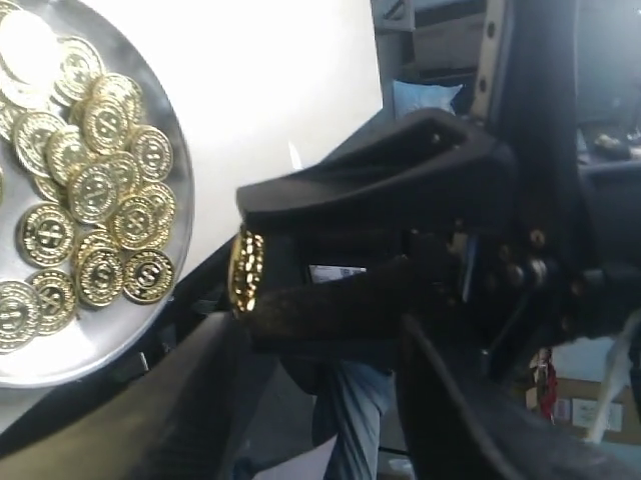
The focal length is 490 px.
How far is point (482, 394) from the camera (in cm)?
8.2
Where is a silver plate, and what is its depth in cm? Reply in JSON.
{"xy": [58, 359], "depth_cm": 25.5}
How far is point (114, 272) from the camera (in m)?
0.30
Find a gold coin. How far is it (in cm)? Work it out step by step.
Pixel: (147, 269)
Edge pixels: (149, 250), (149, 303)
Size in pixels = 303 - 250 = 53 px
Real size ≈ 3.4 cm
Depth = focal length * real size / size in pixels = 490 * 3.4 / 53 = 31.4 cm
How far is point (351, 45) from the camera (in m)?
0.71
